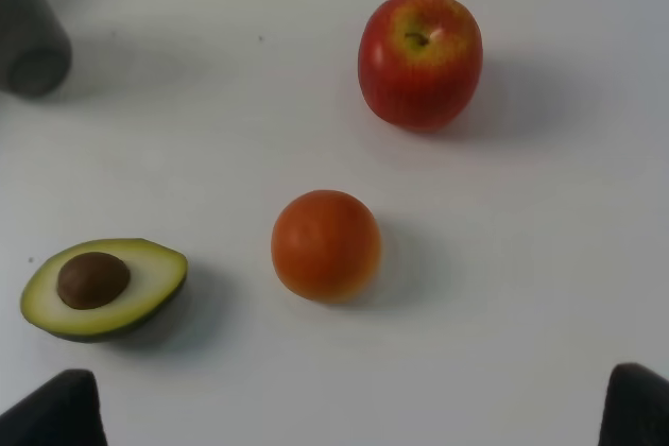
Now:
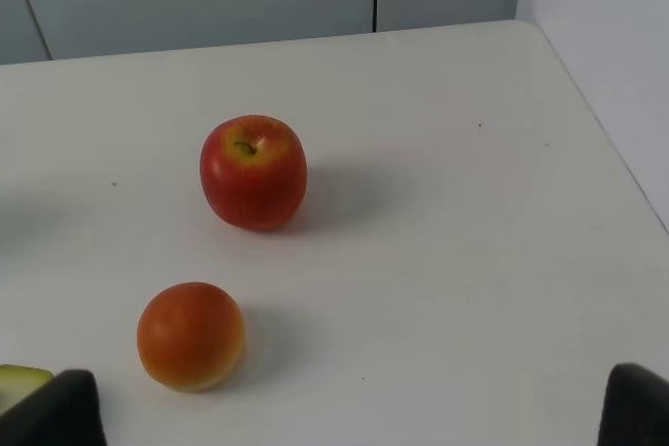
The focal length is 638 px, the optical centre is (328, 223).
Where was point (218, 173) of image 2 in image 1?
[379, 64]
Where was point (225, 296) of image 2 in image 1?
[366, 213]
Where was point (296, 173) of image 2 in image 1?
[469, 77]
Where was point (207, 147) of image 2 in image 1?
[372, 26]
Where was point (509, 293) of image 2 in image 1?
out of view
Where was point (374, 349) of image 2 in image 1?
[515, 298]
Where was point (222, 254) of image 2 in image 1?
[366, 150]
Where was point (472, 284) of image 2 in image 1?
[645, 243]
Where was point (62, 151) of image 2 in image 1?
out of view
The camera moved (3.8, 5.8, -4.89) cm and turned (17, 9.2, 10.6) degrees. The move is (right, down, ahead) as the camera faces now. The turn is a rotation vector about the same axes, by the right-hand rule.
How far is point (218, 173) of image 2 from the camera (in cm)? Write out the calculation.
Same point in image 1: (379, 64)
Lens distortion: small
Without the rotation = (379, 64) rotated by (-17, -9.2, -10.6) degrees = (264, 259)
Disparity in y = 259 - 173 = 86 px
Pixels from centre = 259 - 223 = 36 px
Depth = (focal length * move down - pixels from centre * move ahead) / disparity = (638 * 5.8 - 36 * (-4.89)) / 86 = (3700.4 - (-176.04)) / 86 = 3876.44 / 86 = 45.1 cm
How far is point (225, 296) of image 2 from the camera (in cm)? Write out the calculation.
Same point in image 1: (366, 213)
Lens distortion: small
Without the rotation = (366, 213) rotated by (-17, -9.2, -10.6) degrees = (278, 409)
Disparity in y = 409 - 296 = 113 px
Pixels from centre = 409 - 223 = 186 px
Depth = (focal length * move down - pixels from centre * move ahead) / disparity = (638 * 5.8 - 186 * (-4.89)) / 113 = (3700.4 - (-909.54)) / 113 = 4609.94 / 113 = 40.8 cm
